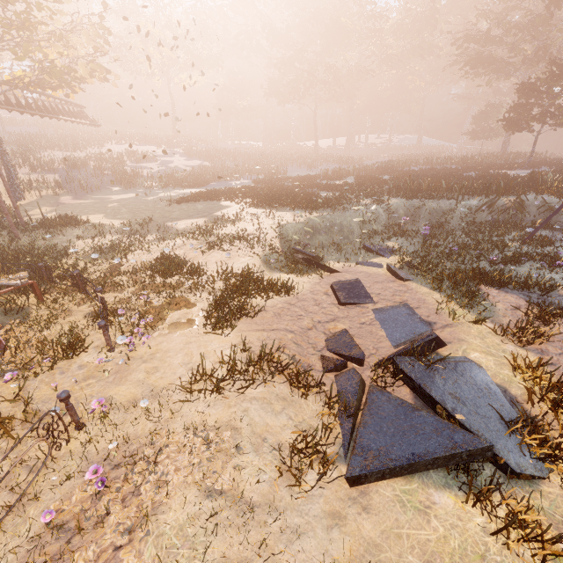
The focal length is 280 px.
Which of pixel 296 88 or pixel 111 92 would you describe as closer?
pixel 296 88

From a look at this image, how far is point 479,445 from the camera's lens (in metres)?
3.65

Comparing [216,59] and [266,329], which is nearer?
[266,329]

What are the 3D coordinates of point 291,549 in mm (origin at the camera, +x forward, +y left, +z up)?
(3197, -115, -3042)

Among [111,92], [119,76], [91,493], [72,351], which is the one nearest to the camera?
[91,493]

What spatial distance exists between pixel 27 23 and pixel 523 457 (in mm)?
27768

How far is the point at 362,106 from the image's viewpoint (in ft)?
241

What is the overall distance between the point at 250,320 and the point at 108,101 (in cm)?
8659

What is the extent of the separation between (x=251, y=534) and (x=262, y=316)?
16.2ft

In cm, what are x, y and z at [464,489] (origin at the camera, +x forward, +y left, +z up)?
(372, -241, -275)

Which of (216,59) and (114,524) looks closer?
(114,524)

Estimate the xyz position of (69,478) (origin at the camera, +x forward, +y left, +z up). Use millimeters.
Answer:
(3688, 2783, -2587)

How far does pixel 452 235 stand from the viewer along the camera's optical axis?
12844mm

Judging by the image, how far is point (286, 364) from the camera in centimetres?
549

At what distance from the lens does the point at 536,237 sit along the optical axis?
12.0 meters

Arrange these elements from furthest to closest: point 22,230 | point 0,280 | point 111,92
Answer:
point 111,92 → point 22,230 → point 0,280

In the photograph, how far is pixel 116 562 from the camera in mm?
2959

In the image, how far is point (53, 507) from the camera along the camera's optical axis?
343 cm

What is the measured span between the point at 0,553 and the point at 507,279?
1180 centimetres

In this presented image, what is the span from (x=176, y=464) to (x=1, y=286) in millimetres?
10159

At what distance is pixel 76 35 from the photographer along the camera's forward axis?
20.6m

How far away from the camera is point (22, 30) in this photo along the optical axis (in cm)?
1748

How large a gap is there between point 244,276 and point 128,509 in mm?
6691
